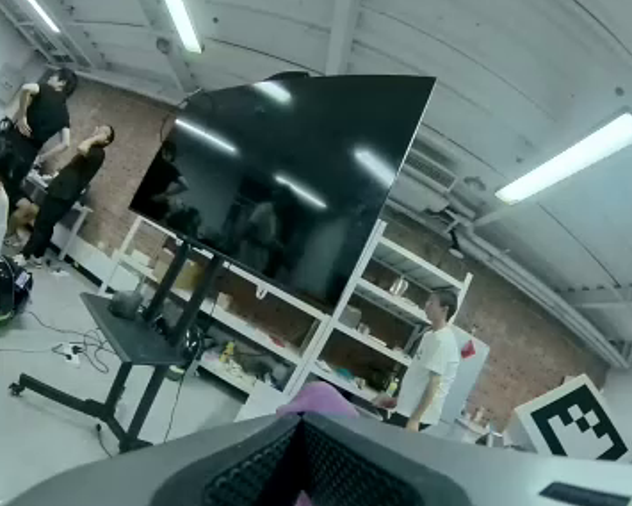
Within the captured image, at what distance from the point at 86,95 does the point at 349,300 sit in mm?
5236

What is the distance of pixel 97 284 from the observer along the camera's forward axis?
2.70 m

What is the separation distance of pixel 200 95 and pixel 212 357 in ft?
6.67

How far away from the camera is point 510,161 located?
207.4 centimetres

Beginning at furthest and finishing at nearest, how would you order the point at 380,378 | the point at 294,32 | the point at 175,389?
1. the point at 380,378
2. the point at 294,32
3. the point at 175,389

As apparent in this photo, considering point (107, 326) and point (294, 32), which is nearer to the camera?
point (107, 326)

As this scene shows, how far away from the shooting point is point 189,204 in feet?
3.13

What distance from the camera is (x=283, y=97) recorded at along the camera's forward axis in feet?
3.05

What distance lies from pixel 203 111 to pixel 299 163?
749 mm

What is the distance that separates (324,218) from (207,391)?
196.5 cm

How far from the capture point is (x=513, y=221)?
2.61 m

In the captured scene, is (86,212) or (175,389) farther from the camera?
(86,212)

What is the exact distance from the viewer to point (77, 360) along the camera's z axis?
119.4cm

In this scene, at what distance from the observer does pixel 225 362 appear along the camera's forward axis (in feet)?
7.36

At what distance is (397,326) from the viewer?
9.478 feet

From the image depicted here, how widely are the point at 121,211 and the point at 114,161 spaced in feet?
2.63

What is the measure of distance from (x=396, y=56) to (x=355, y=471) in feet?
7.86

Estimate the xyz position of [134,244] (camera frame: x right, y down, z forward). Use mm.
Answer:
(-2193, -141, 2860)

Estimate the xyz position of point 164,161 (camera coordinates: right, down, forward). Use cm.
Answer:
(-72.2, -46.2, 117.0)

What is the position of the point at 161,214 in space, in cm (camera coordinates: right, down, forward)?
(-64.4, -17.3, 102.4)

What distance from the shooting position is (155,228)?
293.7 cm

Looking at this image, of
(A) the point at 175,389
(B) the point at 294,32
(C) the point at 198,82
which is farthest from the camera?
(C) the point at 198,82
